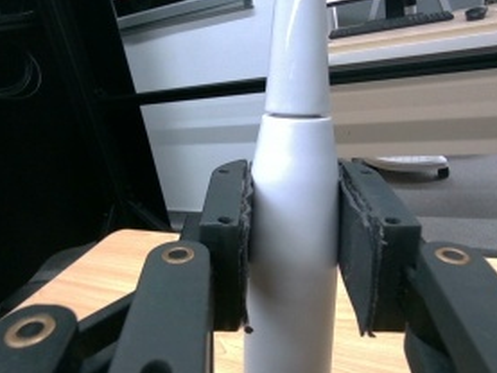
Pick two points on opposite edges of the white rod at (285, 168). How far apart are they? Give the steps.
Physical size ≈ 2.1 cm
Edges: (252, 167), (336, 170)
Size in the image = √((336 - 252)² + (170 - 167)²) = 84 px
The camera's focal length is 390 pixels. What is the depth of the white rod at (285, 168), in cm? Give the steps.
Depth = focal length × physical size / size in the image = 390 × 2.1 / 84 = 9.8 cm
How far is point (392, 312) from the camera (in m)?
0.077
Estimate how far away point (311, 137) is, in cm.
9.3
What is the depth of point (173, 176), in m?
1.708
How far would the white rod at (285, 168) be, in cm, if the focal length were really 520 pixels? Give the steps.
Depth = focal length × physical size / size in the image = 520 × 2.1 / 84 = 13.0 cm
